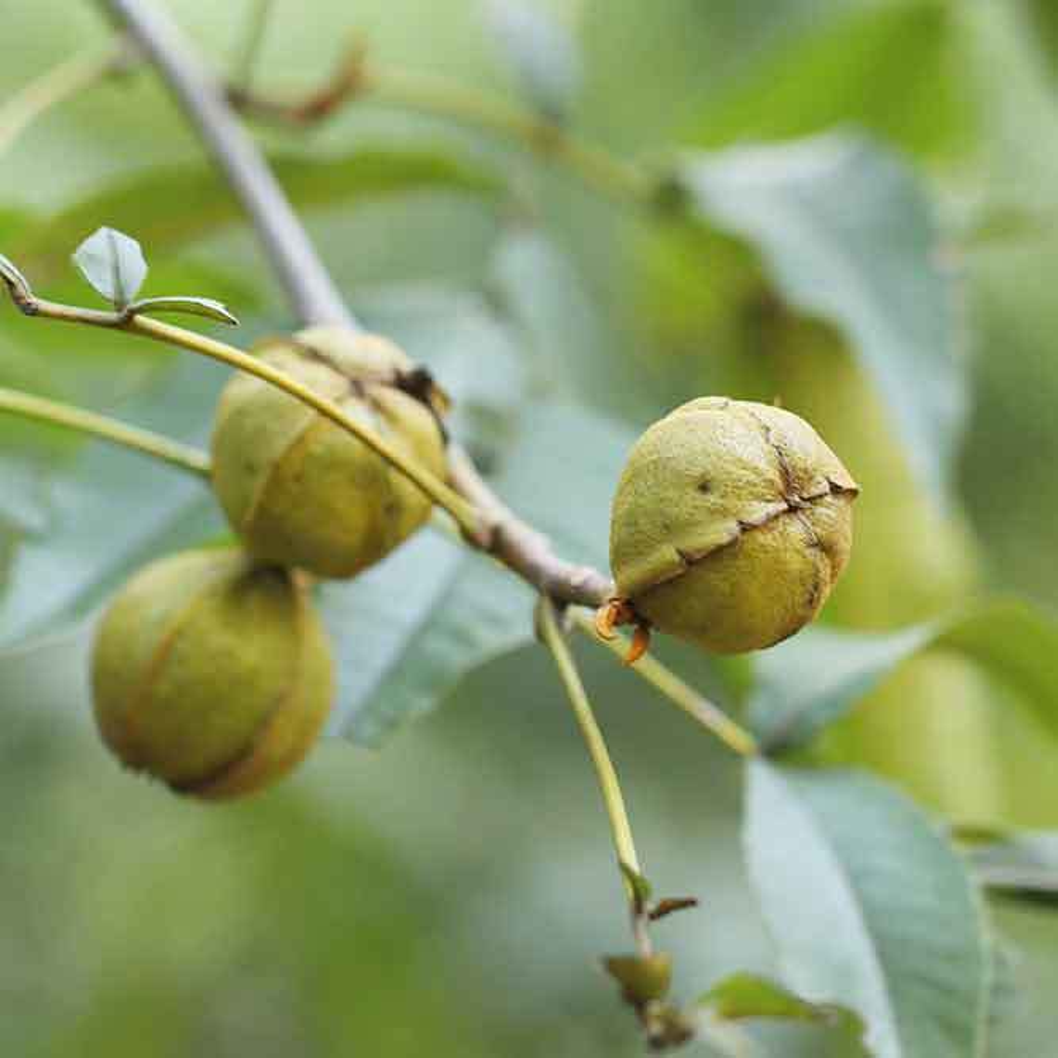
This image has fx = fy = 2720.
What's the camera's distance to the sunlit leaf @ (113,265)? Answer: 14 inches
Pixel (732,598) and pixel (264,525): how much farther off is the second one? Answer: 2 inches
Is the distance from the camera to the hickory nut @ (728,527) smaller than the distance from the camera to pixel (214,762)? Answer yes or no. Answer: yes
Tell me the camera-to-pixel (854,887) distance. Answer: 17 inches
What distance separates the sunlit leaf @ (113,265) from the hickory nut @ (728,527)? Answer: 3 inches
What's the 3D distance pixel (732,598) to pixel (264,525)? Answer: 3 inches
